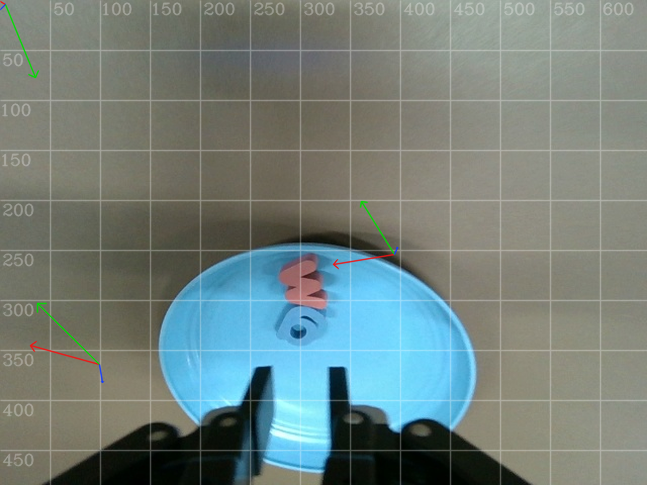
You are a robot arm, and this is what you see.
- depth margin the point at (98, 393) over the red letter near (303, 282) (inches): 3.3
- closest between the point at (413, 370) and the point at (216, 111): point at (216, 111)
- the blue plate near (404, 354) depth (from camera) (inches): 10.1
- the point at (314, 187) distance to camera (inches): 8.2
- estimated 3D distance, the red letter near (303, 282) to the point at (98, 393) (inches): 8.3
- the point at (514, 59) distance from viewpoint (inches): 6.7
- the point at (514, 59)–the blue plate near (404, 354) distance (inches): 7.0
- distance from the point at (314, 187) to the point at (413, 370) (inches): 5.6
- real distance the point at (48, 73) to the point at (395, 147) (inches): 6.9
